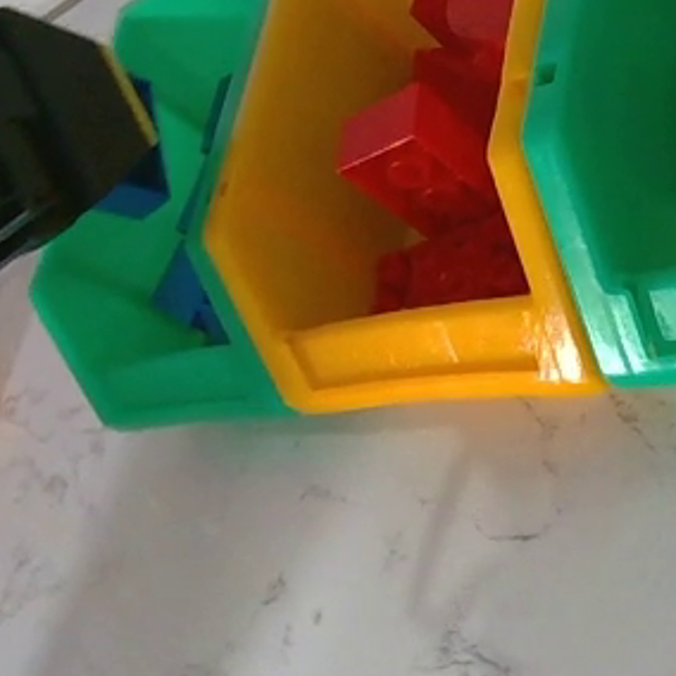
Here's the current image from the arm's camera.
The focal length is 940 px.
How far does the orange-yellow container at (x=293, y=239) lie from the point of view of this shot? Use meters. About 0.308 m
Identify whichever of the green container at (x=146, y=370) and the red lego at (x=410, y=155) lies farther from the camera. The green container
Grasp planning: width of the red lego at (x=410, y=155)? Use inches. About 1.8 in
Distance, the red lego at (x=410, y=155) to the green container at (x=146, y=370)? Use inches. About 5.6 in
